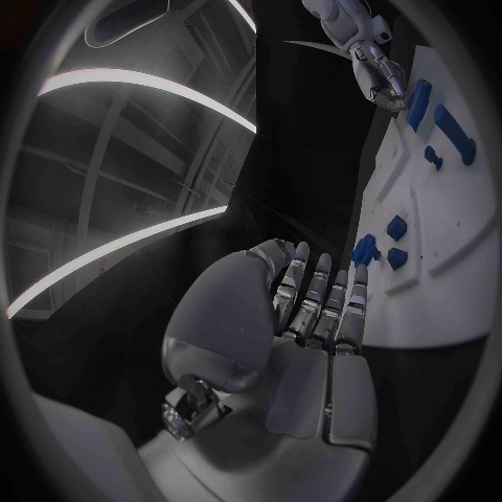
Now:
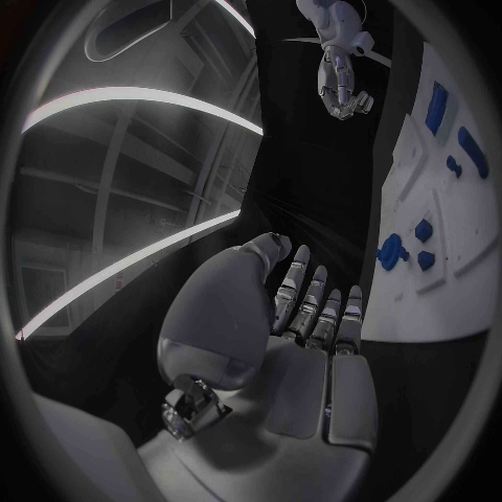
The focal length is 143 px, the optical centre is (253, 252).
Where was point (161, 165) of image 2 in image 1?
[152, 152]
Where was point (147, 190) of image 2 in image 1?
[137, 177]
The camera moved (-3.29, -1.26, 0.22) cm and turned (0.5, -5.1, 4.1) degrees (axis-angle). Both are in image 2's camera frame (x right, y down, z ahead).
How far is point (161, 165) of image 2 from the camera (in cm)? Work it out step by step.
Match in image 1: (152, 152)
Lens distortion: too large to triangulate
Depth ≈ 191.8 cm
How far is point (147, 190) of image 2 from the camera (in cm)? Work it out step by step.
Match in image 1: (137, 177)
Lens distortion: too large to triangulate
Depth ≈ 191.3 cm
